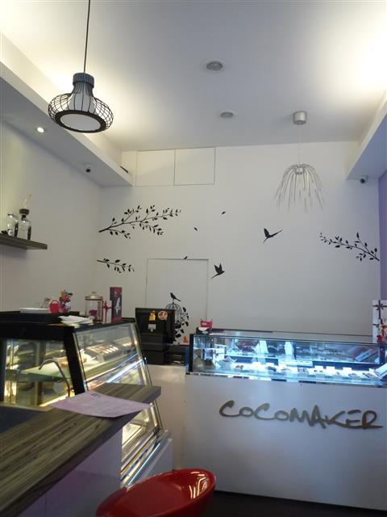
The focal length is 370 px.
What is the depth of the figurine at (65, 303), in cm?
292.1
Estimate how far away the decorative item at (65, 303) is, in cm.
292.1
